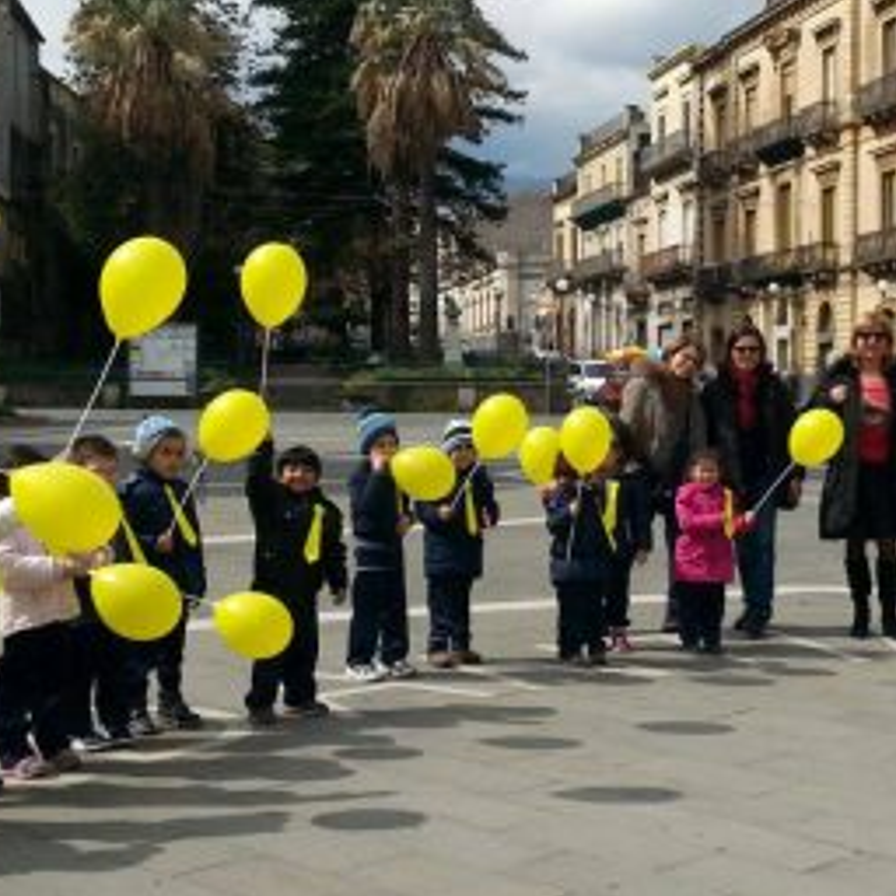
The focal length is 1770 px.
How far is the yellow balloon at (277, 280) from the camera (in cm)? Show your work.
Endpoints: (273, 241), (273, 329)
Real size ≈ 35.0 cm
Apparent size = 329 - 241 = 88 px
Distance = focal length · real size / apparent size = 1770 · 35.0 / 88 = 704.0 cm
